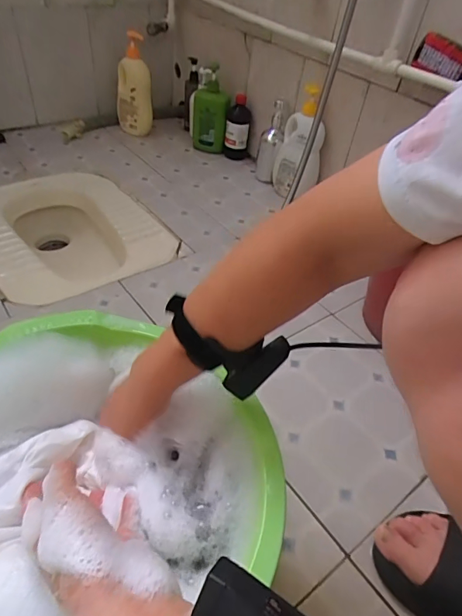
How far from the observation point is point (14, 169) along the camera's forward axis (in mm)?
1110

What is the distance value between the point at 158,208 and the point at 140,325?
587mm

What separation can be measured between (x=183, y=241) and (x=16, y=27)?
2.553ft

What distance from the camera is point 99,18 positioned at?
117.1 cm

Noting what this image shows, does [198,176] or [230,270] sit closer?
[230,270]

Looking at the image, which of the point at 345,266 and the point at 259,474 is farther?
the point at 259,474

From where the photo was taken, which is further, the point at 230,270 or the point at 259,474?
the point at 259,474

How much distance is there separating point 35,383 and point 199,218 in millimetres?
650

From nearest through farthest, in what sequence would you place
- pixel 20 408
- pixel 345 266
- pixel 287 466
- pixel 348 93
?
pixel 345 266
pixel 20 408
pixel 287 466
pixel 348 93

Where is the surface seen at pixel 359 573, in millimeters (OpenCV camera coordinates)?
(151, 310, 486)

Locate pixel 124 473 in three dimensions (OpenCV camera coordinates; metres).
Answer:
(-0.104, 0.162, 0.409)

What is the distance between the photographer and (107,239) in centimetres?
97.8

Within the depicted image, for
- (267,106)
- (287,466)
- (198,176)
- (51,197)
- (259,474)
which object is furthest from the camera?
(267,106)

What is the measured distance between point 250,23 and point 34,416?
3.450ft

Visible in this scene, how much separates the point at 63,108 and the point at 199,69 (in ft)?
1.456

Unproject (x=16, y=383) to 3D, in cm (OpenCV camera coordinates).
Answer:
(-22.2, 7.8, 43.1)

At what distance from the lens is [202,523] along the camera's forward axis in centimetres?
36.9

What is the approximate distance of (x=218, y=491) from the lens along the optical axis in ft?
1.271

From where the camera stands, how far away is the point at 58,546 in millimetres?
260

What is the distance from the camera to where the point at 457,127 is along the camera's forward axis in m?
0.201

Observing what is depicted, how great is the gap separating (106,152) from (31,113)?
273mm

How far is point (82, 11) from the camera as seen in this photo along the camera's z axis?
1.140m

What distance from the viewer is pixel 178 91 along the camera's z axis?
1.515 meters
